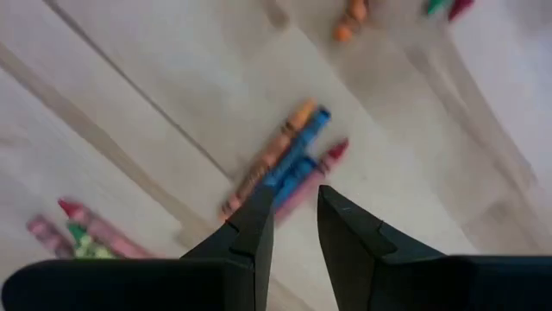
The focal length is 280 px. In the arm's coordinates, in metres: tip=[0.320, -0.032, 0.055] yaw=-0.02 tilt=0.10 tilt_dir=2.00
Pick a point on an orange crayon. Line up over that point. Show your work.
Orange crayon: at (277, 147)
Spot straight below the gripper: (299, 161)
Offset right in the picture ≈ -0.013 m
Offset up in the picture ≈ 0.008 m
Picture right, in the arm's axes = (cos(yaw), sin(yaw)) = (cos(-0.02), sin(-0.02)) = (1.000, -0.020)
Picture up, in the arm's axes = (-sin(yaw), cos(yaw)) = (0.020, 1.000)
Move = offset right * picture right + offset up * picture up = -0.013 * (1.000, -0.020) + 0.008 * (0.020, 1.000) = (-0.013, 0.008) m
Target = tip + move = (0.320, -0.032) + (-0.013, 0.008) = (0.307, -0.024) m
Length of the move = sqrt((-0.013)^2 + 0.008^2) = 0.015 m
Lined up already (within 0.02 m)? 0.015 < 0.02, so yes
